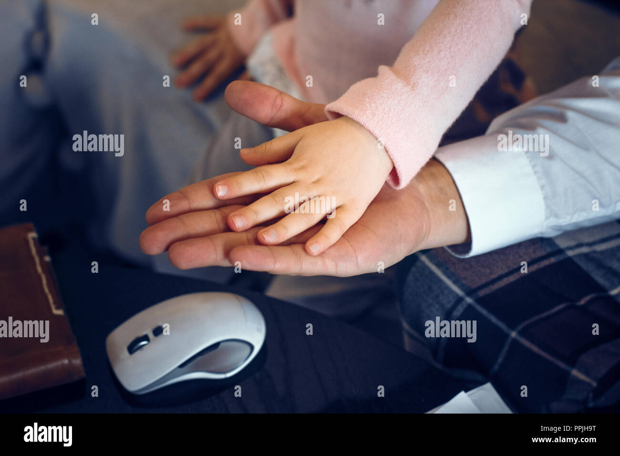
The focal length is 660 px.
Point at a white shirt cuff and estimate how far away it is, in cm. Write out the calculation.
Location: (494, 193)
Endpoints: (470, 139), (514, 243)
Size in the image = √((514 − 470)² + (243 − 139)²) = 113 px
Actual size ≈ 7.7 cm
Distance from the camera = focal length × actual size / size in the image = 660 × 7.7 / 113 = 45.0 cm
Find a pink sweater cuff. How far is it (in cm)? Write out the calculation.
Location: (392, 121)
Endpoints: (357, 83), (427, 160)
Size in the image = √((427 − 357)² + (160 − 83)²) = 104 px
Actual size ≈ 6.5 cm
Distance from the camera = focal length × actual size / size in the image = 660 × 6.5 / 104 = 41.2 cm
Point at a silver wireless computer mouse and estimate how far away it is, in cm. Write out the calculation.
Location: (186, 341)
Endpoints: (110, 360), (264, 320)
Size in the image = √((264 − 110)² + (360 − 320)²) = 159 px
Actual size ≈ 9.8 cm
Distance from the camera = focal length × actual size / size in the image = 660 × 9.8 / 159 = 40.7 cm
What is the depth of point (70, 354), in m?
0.390
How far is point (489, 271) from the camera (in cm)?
45.5
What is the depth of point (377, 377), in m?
0.420
